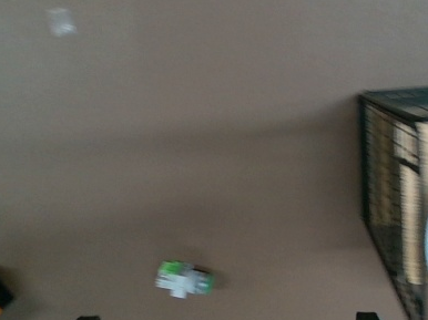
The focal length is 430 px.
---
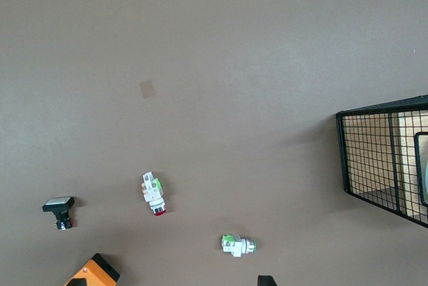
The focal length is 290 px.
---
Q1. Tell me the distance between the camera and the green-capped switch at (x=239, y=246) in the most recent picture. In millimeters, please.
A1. The green-capped switch at (x=239, y=246) in the most recent picture sits about 548 millimetres away.

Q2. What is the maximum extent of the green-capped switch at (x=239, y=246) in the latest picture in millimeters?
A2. I'd guess 68 millimetres.

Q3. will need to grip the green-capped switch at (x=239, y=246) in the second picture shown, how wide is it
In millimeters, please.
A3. 41 millimetres

